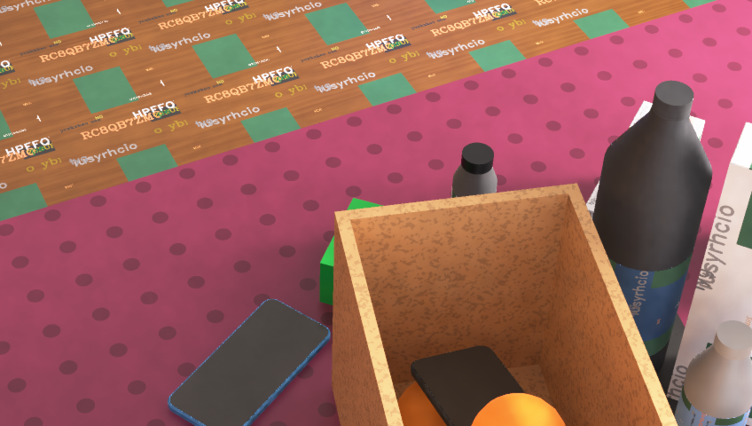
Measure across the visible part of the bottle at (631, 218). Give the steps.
True span ≈ 8.6 cm
Endpoints: (594, 208), (696, 235)
Span in the image = √((696 - 594)² + (235 - 208)²) = 106 px
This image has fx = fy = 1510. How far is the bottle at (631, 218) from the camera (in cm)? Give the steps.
Distance from the camera = focal length × true span / span in the image = 1510 × 8.6 / 106 = 122.5 cm
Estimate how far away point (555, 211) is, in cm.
122.7
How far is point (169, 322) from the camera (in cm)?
139.5
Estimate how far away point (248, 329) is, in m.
1.381
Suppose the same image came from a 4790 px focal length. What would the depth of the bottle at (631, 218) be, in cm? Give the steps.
Distance from the camera = focal length × true span / span in the image = 4790 × 8.6 / 106 = 388.6 cm
